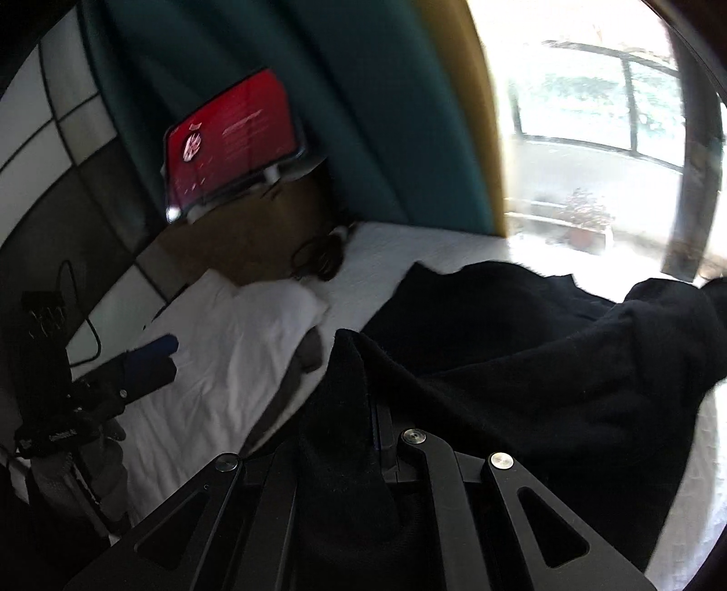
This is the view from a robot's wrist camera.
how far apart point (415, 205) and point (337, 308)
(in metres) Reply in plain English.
Straight-line distance, point (415, 205) to point (337, 308): 0.165 meters.
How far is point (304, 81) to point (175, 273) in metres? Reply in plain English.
distance from point (304, 81) to point (175, 273) is roughly 0.430 meters
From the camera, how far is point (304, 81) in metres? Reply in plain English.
The distance between the lens and point (304, 81) is 0.232 meters.
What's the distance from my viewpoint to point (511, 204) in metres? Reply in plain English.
The z-distance from the camera to point (511, 204) is 0.271 meters.
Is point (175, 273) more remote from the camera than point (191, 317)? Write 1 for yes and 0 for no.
1
